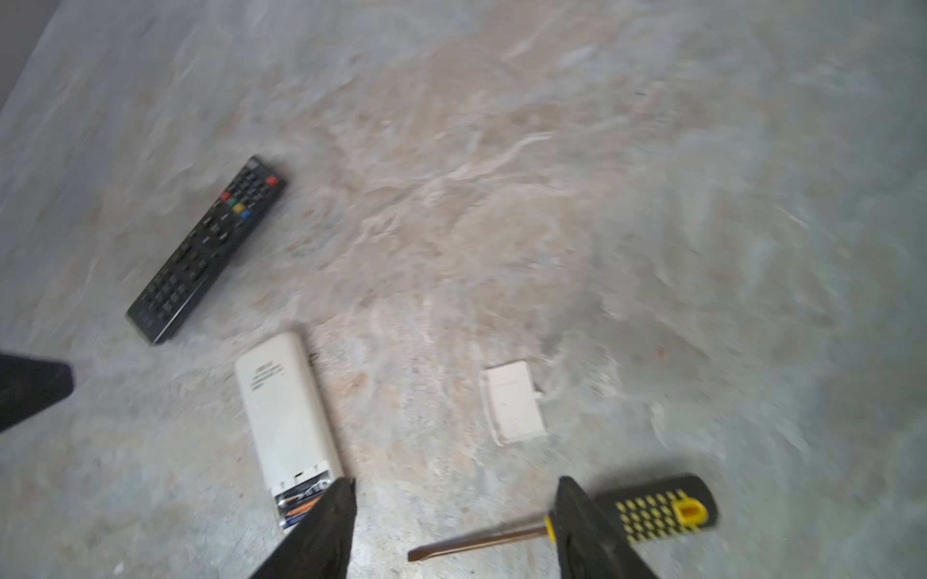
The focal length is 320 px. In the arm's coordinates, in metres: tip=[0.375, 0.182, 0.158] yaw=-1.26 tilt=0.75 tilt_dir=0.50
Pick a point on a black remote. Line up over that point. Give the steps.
Black remote: pixel (159, 310)
Going straight down, the gripper lands at: (479, 442)
Error right in the picture ≈ -0.270 m
Error up in the picture ≈ 0.101 m
Picture right, in the arm's axes = (cos(yaw), sin(yaw)) = (cos(-1.26), sin(-1.26)) = (0.306, -0.952)
Picture up, in the arm's axes = (-sin(yaw), cos(yaw)) = (0.952, 0.306)
Move = error right × picture right + error up × picture up = -0.270 × (0.306, -0.952) + 0.101 × (0.952, 0.306) = (0.014, 0.288) m
New position = tip + move = (0.375, 0.182) + (0.014, 0.288) = (0.389, 0.470) m
Length of the move = √(0.014² + 0.288²) = 0.288 m
Lined up to begin with (within 0.02 m)? 0.288 ≥ 0.02, so no
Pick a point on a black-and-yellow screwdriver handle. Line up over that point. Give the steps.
Black-and-yellow screwdriver handle: pixel (671, 507)
Going straight down, the gripper lands at: (479, 442)
Error right in the picture ≈ 0.110 m
Error up in the picture ≈ -0.029 m
Picture right, in the arm's axes = (cos(yaw), sin(yaw)) = (cos(-1.26), sin(-1.26)) = (0.306, -0.952)
Picture up, in the arm's axes = (-sin(yaw), cos(yaw)) = (0.952, 0.306)
Move = error right × picture right + error up × picture up = 0.110 × (0.306, -0.952) + (-0.029) × (0.952, 0.306) = (0.006, -0.114) m
New position = tip + move = (0.375, 0.182) + (0.006, -0.114) = (0.381, 0.068) m
Length of the move = √(0.006² + (-0.114)²) = 0.114 m
Lined up to begin with (within 0.02 m)? 0.114 ≥ 0.02, so no
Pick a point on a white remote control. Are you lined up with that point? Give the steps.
White remote control: pixel (301, 465)
Going straight down, the gripper lands at: (479, 442)
Error right in the picture ≈ -0.127 m
Error up in the picture ≈ -0.014 m
Picture right, in the arm's axes = (cos(yaw), sin(yaw)) = (cos(-1.26), sin(-1.26)) = (0.306, -0.952)
Picture up, in the arm's axes = (-sin(yaw), cos(yaw)) = (0.952, 0.306)
Move = error right × picture right + error up × picture up = -0.127 × (0.306, -0.952) + (-0.014) × (0.952, 0.306) = (-0.052, 0.117) m
New position = tip + move = (0.375, 0.182) + (-0.052, 0.117) = (0.323, 0.299) m
Length of the move = √((-0.052)² + 0.117²) = 0.128 m
Lined up (within 0.02 m)? 0.128 ≥ 0.02, so no
